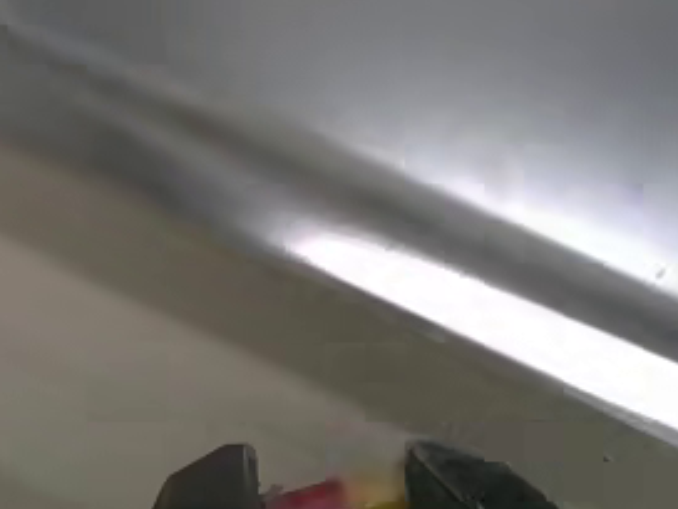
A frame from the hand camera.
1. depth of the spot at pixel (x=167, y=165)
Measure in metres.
Along the camera's viewing axis, the spot at pixel (x=167, y=165) is 0.135 m out.
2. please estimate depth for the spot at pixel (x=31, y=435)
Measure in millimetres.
In this image, the depth of the spot at pixel (x=31, y=435) is roughly 144 mm.
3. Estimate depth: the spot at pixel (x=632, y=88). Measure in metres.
The spot at pixel (x=632, y=88) has a depth from the camera of 0.175 m.
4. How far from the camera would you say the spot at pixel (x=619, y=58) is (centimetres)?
From the viewpoint of this photo, the spot at pixel (x=619, y=58) is 17.8 cm away.
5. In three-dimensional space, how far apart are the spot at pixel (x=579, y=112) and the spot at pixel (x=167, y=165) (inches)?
Straight-line distance, the spot at pixel (x=579, y=112) to the spot at pixel (x=167, y=165): 3.0 in.
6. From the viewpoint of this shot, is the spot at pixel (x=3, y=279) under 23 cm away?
yes
